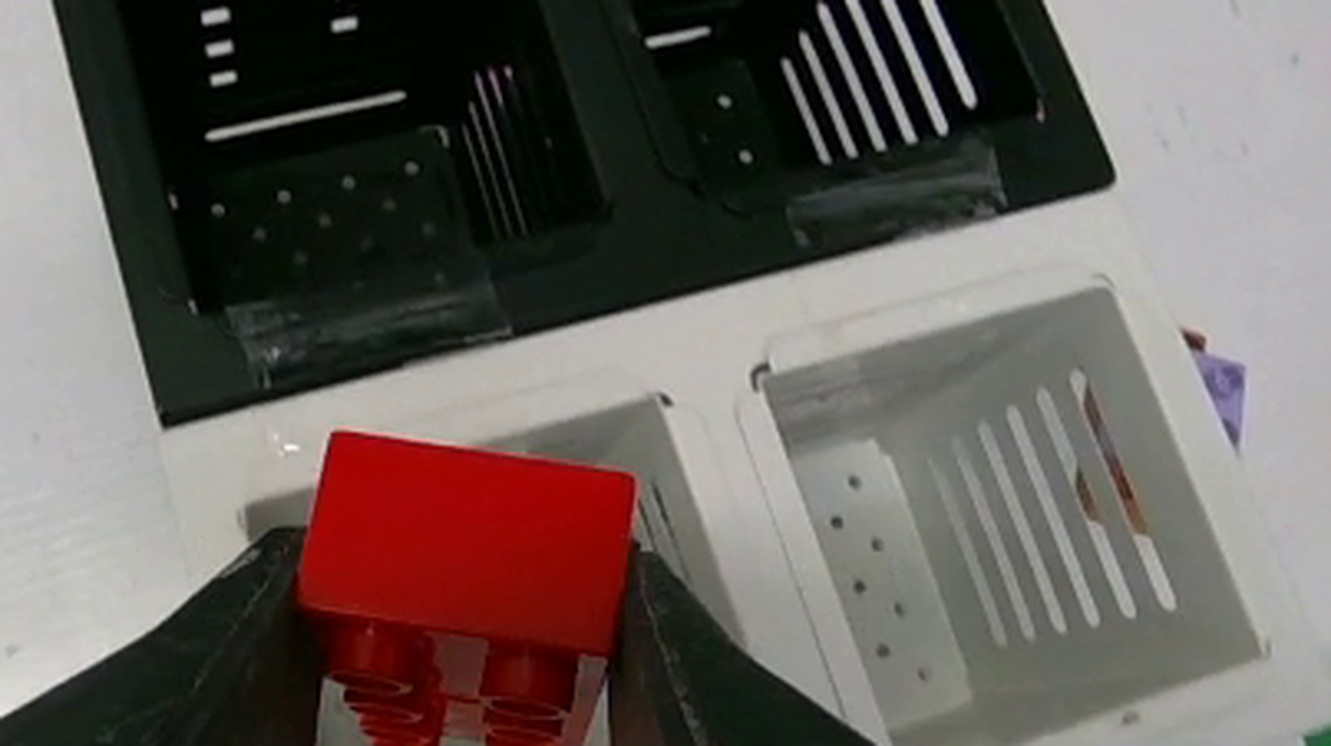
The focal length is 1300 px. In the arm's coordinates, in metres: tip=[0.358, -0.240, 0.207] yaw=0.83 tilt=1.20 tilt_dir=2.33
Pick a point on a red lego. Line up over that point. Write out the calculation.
Red lego: at (460, 585)
Spot straight below the gripper: (462, 576)
Offset right in the image ≈ -0.003 m
Offset up in the image ≈ -0.007 m
Image right, in the arm's axes = (cos(yaw), sin(yaw)) = (cos(0.83), sin(0.83)) = (0.675, 0.738)
Image up, in the arm's axes = (-sin(yaw), cos(yaw)) = (-0.738, 0.675)
Move = offset right · image right + offset up · image up = -0.003 · (0.675, 0.738) + (-0.007) · (-0.738, 0.675) = (0.003, -0.007) m
Target = tip + move = (0.358, -0.240) + (0.003, -0.007) = (0.361, -0.247) m
Distance to move = √(0.003² + (-0.007)²) = 0.008 m
Lined up already (within 0.02 m)? 0.008 < 0.02, so yes
